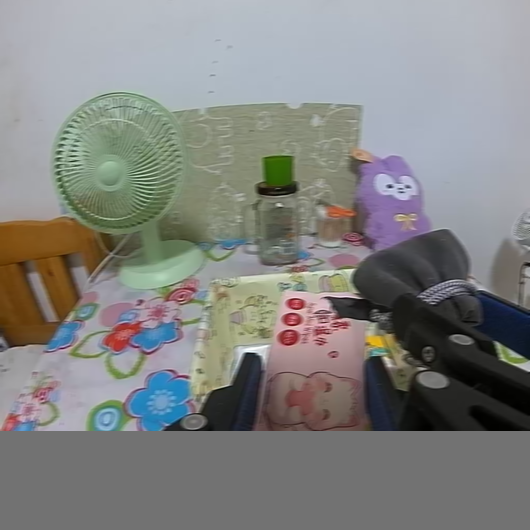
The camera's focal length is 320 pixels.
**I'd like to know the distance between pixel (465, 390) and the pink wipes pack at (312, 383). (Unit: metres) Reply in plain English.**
Taking depth into account, pixel (465, 390) and the pink wipes pack at (312, 383) are 0.063 m apart.

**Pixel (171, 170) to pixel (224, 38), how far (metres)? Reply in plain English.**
The estimated distance from pixel (224, 38) to pixel (171, 170) is 0.316 m.

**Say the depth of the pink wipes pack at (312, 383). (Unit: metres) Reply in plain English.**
The estimated depth of the pink wipes pack at (312, 383) from the camera is 0.103 m.

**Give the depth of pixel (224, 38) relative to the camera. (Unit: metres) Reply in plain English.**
The estimated depth of pixel (224, 38) from the camera is 0.572 m.

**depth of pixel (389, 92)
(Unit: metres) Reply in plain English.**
From the look of it, pixel (389, 92) is 0.613 m from the camera.

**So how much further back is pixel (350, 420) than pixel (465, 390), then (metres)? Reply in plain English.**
Pixel (350, 420) is farther from the camera than pixel (465, 390) by 0.039 m.

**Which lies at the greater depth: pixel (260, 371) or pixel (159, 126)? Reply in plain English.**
Seen from the camera, of pixel (260, 371) and pixel (159, 126) the further one is pixel (159, 126).

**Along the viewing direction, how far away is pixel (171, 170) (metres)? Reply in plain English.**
The estimated depth of pixel (171, 170) from the camera is 0.449 m.

